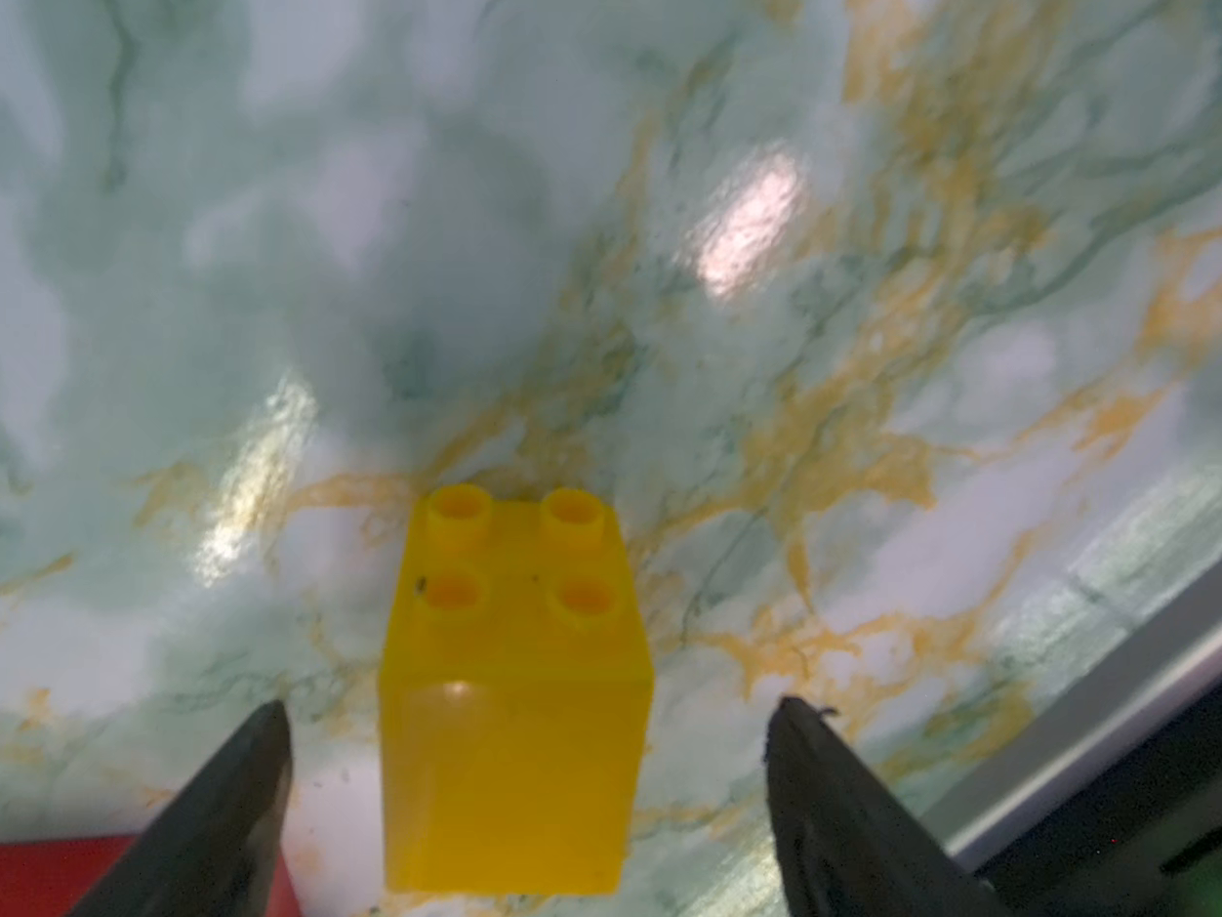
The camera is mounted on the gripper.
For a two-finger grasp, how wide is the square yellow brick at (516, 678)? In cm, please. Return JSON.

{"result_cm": 3}

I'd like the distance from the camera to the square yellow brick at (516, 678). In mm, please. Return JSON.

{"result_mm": 72}

